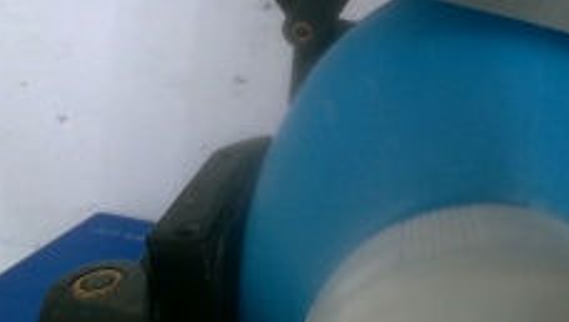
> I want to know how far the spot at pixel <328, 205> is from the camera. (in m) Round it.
0.07 metres
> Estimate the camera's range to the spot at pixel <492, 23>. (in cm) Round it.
7 centimetres
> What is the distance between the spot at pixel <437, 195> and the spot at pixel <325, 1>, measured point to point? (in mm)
67 millimetres
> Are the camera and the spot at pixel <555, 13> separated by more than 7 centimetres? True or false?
false
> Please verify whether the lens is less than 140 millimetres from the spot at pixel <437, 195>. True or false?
true
